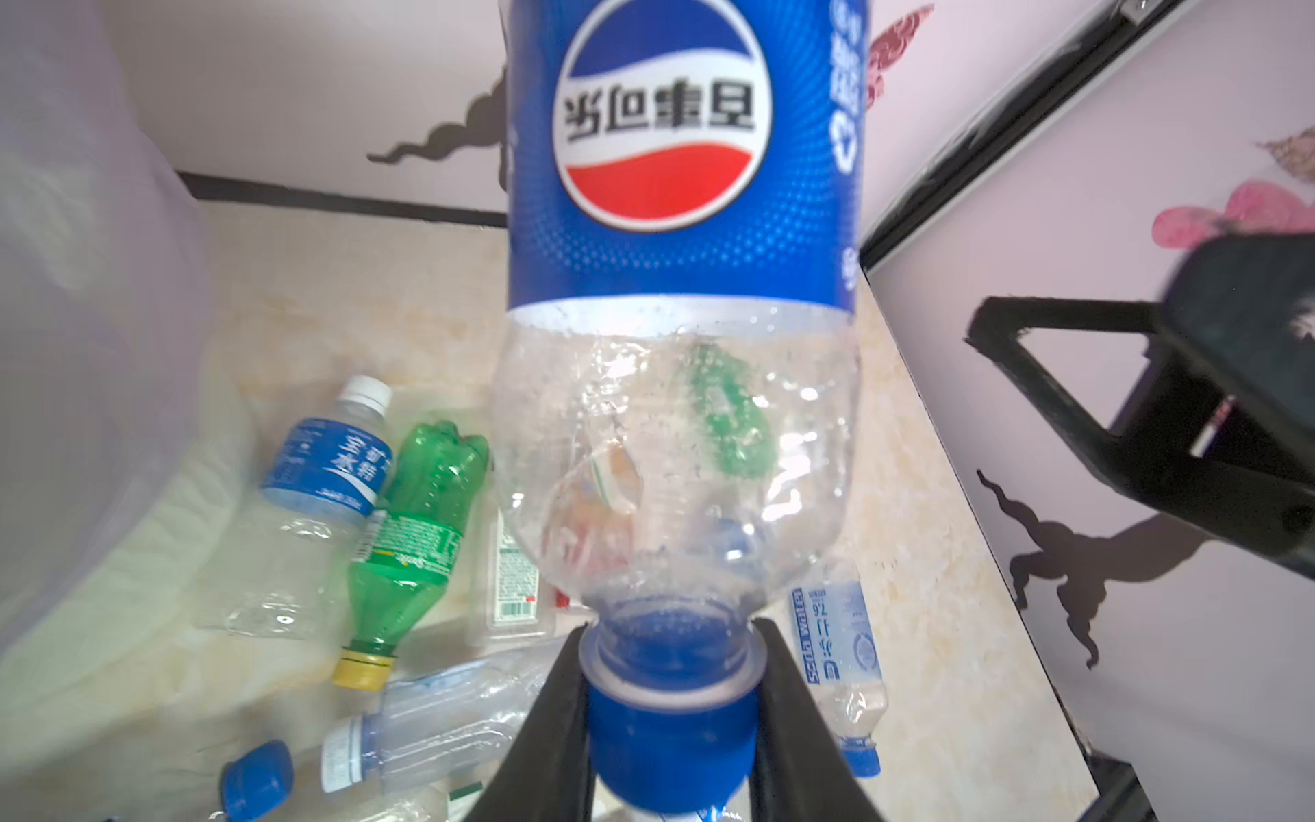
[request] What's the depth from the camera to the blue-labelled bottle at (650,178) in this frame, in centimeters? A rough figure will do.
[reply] Roughly 7 centimeters from the viewpoint.
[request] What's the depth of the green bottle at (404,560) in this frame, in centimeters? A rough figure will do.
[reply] Roughly 29 centimeters from the viewpoint.
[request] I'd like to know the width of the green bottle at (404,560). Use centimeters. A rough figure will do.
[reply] Roughly 6 centimeters.
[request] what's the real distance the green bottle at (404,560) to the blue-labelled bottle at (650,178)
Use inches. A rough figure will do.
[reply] 12 inches
